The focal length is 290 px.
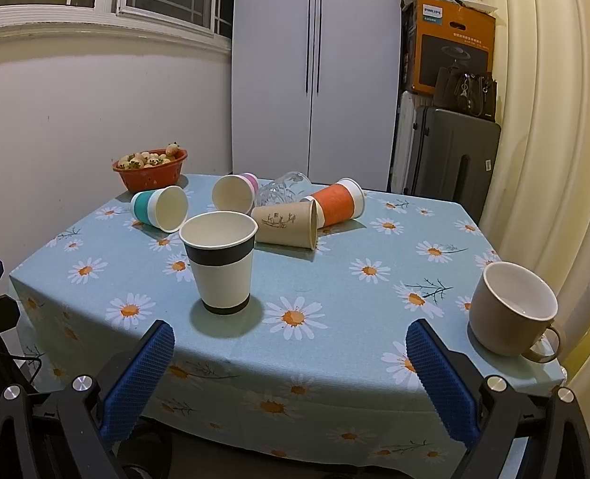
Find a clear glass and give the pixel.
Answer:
(282, 187)

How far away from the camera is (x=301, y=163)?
5.888 ft

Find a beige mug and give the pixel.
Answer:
(512,308)

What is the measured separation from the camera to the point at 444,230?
494 mm

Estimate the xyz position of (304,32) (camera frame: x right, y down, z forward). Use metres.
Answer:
(0.063, -1.216, 1.387)

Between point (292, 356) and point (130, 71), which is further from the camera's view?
point (130, 71)

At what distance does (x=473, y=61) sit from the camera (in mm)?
1042

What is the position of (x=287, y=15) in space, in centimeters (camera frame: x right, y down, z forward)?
(-3.3, -133.5, 134.3)

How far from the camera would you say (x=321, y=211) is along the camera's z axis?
44.7 centimetres

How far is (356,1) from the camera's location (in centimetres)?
122.8

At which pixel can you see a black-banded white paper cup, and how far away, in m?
(222, 262), 0.258 m

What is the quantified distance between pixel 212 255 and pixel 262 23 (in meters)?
1.749

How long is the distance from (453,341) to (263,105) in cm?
171.1

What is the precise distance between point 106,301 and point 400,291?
36.2cm

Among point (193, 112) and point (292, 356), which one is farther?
point (193, 112)

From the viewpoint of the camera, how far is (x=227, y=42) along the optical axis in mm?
1477

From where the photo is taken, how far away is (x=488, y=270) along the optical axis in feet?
0.866

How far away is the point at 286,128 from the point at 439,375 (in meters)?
1.779

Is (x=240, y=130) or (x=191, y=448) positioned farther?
(x=240, y=130)

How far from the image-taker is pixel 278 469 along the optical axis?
45.8cm
